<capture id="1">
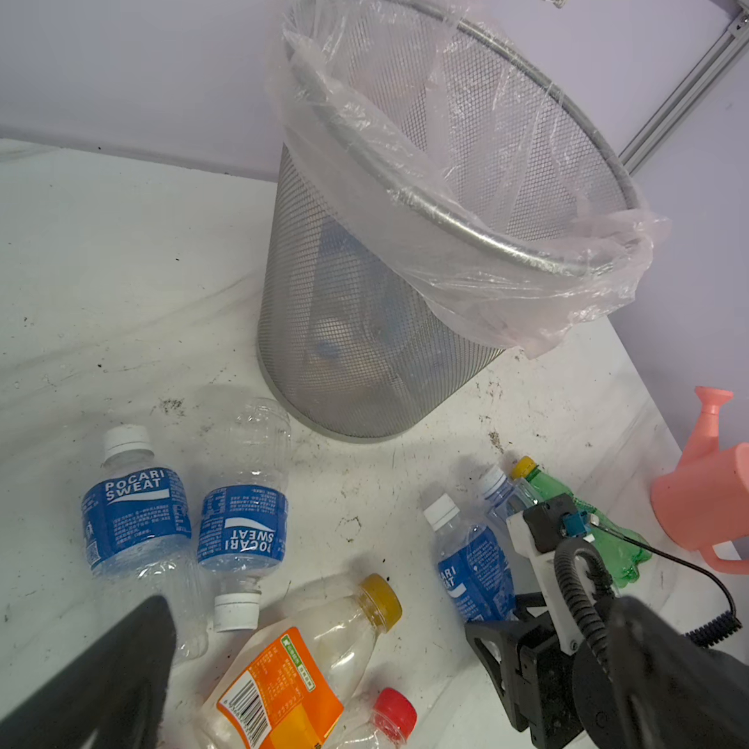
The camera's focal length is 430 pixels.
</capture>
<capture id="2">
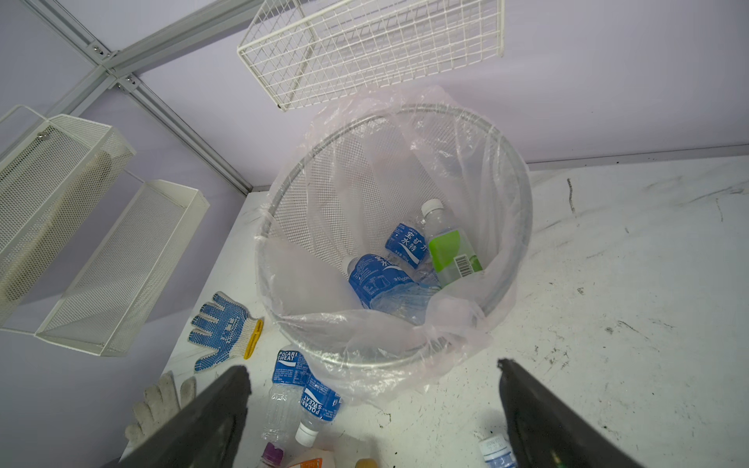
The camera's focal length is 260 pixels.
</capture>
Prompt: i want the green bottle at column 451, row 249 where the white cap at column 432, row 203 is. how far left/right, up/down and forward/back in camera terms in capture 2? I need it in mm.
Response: Left 14 millimetres, up 59 millimetres and forward 39 millimetres

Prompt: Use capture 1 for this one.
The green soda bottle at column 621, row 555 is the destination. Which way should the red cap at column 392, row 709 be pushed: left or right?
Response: Right

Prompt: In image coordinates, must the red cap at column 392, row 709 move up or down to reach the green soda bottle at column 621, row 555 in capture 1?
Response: Up

